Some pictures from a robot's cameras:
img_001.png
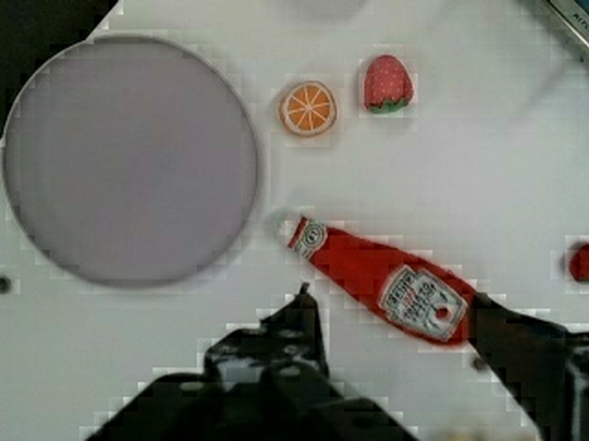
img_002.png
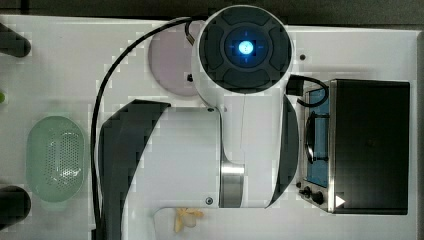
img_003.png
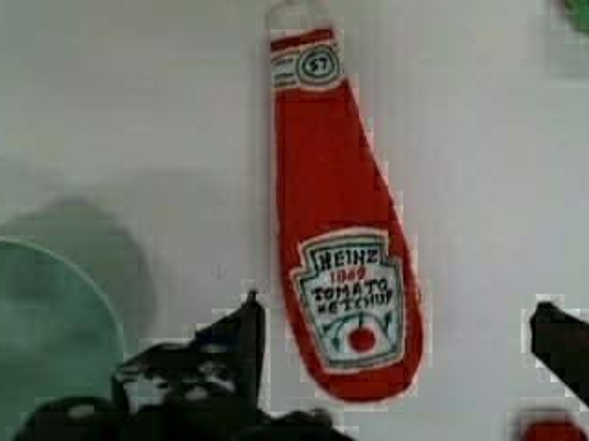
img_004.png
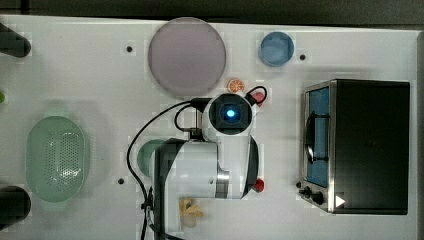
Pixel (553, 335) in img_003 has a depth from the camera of 15.1cm.
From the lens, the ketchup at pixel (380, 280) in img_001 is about 52.5cm away.
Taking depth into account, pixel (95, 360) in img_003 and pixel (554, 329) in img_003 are 24.8cm apart.
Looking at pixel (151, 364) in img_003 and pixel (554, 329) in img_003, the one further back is pixel (554, 329) in img_003.
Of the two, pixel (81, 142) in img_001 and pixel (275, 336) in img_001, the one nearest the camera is pixel (275, 336) in img_001.
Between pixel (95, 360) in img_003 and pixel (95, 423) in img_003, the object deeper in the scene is pixel (95, 360) in img_003.
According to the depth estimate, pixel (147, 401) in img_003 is 10.5cm from the camera.
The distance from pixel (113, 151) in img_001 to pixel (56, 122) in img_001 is 5.4cm.
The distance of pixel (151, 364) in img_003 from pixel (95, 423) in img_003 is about 2.5cm.
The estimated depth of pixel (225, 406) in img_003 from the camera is 9.8cm.
